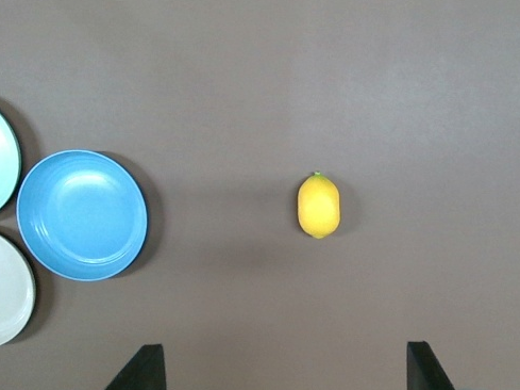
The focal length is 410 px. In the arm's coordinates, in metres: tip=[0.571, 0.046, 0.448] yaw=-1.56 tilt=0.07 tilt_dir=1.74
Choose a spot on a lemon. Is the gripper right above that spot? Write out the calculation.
Lemon: at (317, 196)
Going straight down, the gripper lands at: (322, 207)
Gap right in the image: about -0.006 m
Gap up in the image: about 0.014 m
Image right, in the arm's axes = (cos(yaw), sin(yaw)) = (cos(-1.56), sin(-1.56)) = (0.011, -1.000)
Image up, in the arm's axes = (-sin(yaw), cos(yaw)) = (1.000, 0.011)
Move = gap right * image right + gap up * image up = -0.006 * (0.011, -1.000) + 0.014 * (1.000, 0.011) = (0.014, 0.006) m
New position = tip + move = (0.571, 0.046) + (0.014, 0.006) = (0.585, 0.052) m
Length of the move = sqrt(0.014^2 + 0.006^2) = 0.015 m
Lined up (within 0.02 m)? 0.015 < 0.02, so yes
